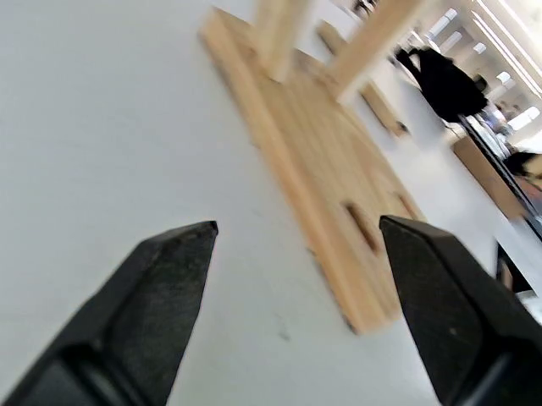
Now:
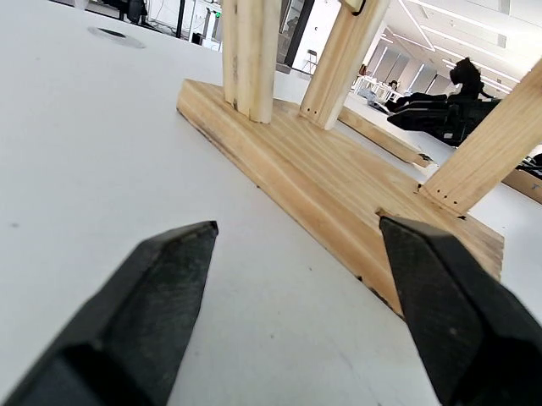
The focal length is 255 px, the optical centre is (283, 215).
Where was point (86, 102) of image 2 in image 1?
[57, 20]
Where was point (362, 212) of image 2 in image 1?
[301, 191]
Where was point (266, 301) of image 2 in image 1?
hidden
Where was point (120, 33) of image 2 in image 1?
out of view
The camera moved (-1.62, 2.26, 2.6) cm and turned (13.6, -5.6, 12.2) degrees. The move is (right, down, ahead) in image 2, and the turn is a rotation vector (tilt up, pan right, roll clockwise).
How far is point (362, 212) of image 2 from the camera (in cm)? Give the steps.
Same point in image 1: (301, 191)
Lens distortion: small
Without the rotation = (301, 191) rotated by (-13.6, 5.6, -12.2) degrees = (327, 245)
Disparity in x = 327 - 362 = -35 px
Pixels from centre = 327 - 283 = 44 px
Depth = (focal length * move right - pixels from centre * move ahead) / disparity = (255 * (-1.62) - 44 * 2.6) / (-35) = (-413.1 - 114.4) / (-35) = -527.5 / (-35) = 15.1 cm
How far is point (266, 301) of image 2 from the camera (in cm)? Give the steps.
Same point in image 1: hidden, so can't triangulate
Depth by eye ≈ 10.7 cm
